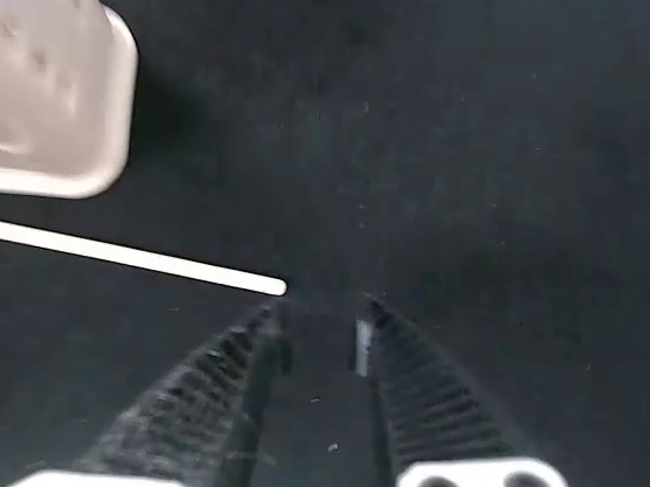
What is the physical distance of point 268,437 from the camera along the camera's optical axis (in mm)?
187

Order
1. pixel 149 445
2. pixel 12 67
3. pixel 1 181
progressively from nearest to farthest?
pixel 149 445 < pixel 12 67 < pixel 1 181

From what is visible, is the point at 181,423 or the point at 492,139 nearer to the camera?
the point at 181,423

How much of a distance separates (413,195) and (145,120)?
0.100 metres

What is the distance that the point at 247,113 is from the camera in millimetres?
192

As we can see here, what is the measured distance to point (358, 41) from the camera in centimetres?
19.6

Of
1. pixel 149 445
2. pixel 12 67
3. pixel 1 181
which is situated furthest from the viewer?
pixel 1 181

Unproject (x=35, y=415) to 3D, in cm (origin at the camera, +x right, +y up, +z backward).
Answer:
(-9.8, -5.8, -18.1)

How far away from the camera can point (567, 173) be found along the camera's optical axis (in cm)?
19.6

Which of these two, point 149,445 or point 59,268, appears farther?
point 59,268

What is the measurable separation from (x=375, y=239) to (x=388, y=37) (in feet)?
0.246

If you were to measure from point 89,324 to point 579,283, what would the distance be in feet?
0.573

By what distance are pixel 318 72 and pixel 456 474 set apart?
15.2 centimetres

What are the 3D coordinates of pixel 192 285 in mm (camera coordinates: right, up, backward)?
(-47, -15, -188)

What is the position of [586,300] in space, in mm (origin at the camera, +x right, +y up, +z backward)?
(94, -21, -193)

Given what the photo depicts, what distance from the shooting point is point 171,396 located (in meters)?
0.097

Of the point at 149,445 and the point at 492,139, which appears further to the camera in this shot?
the point at 492,139

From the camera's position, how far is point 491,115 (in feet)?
0.644

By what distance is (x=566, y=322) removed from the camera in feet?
0.633

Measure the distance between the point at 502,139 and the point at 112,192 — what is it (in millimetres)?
142

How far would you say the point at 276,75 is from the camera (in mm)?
193

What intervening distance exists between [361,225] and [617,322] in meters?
0.099

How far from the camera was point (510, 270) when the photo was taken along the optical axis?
0.192 m
